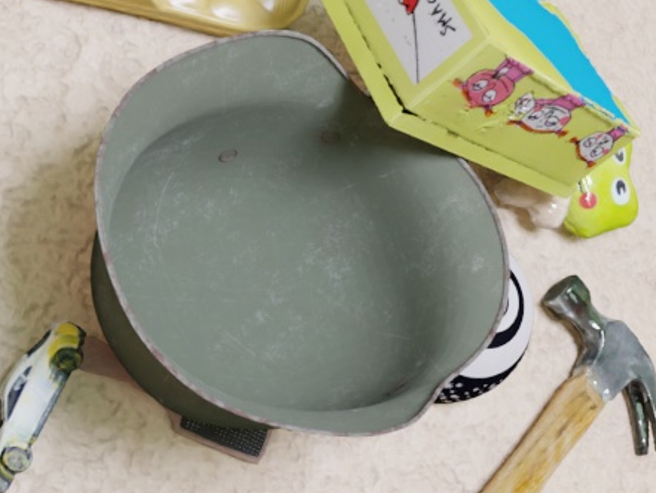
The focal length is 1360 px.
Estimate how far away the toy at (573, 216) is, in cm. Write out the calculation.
Edges: (493, 198), (632, 158)
True size across the line of sight ~ 10.2 cm
Apparent size = sqrt((632 - 493)**2 + (198 - 158)**2) = 145 px
Distance from the camera = focal length * true size / apparent size = 1360 * 10.2 / 145 = 95.7 cm
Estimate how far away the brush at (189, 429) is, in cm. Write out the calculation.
Edges: (83, 354), (263, 455)
True size across the line of sight ~ 12.4 cm
Apparent size = sqrt((263 - 83)**2 + (455 - 354)**2) = 206 px
Distance from the camera = focal length * true size / apparent size = 1360 * 12.4 / 206 = 81.9 cm
